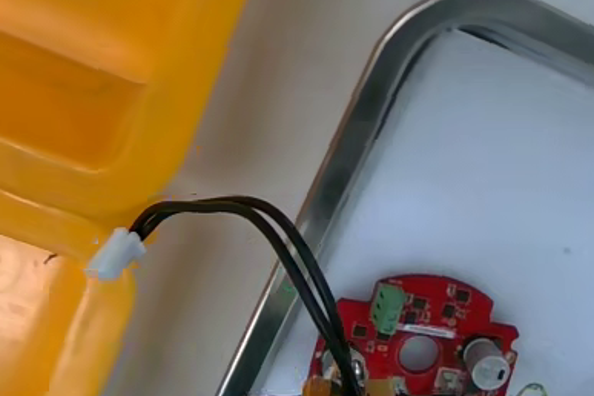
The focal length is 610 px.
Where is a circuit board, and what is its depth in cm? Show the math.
Position in the image: (390, 335)
Endpoints: (351, 299), (512, 373)
Size in the image = sqrt((512 - 351)**2 + (373 - 299)**2) = 177 px
True size ~ 7.5 cm
Depth = focal length * true size / size in the image = 610 * 7.5 / 177 = 25.8 cm
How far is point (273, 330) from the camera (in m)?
0.241
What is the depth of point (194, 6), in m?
0.155
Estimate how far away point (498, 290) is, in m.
0.268
